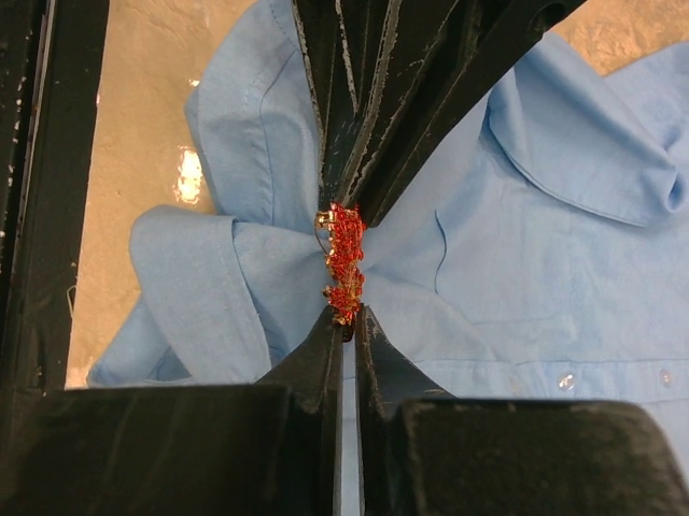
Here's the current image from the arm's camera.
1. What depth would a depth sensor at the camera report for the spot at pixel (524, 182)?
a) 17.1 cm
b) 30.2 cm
b) 30.2 cm
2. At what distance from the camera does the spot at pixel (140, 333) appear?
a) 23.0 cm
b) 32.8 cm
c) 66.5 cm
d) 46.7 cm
a) 23.0 cm
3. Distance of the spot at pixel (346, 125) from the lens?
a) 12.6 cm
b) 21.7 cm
a) 12.6 cm
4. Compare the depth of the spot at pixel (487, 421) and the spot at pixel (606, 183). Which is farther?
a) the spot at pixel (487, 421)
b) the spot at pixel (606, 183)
b) the spot at pixel (606, 183)
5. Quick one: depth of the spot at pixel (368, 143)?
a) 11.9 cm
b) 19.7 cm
a) 11.9 cm
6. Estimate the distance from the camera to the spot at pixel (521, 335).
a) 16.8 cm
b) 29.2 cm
b) 29.2 cm
